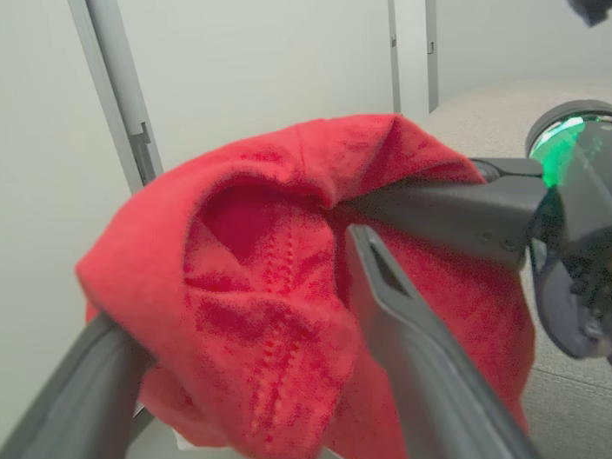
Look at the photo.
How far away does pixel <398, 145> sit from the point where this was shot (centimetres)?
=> 13.0 centimetres
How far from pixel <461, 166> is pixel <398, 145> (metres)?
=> 0.022 metres
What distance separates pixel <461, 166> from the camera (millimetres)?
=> 136 millimetres
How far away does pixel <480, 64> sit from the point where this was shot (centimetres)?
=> 132.6 centimetres
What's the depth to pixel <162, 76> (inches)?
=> 26.0 inches
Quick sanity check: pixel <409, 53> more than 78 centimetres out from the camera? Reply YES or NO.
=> YES
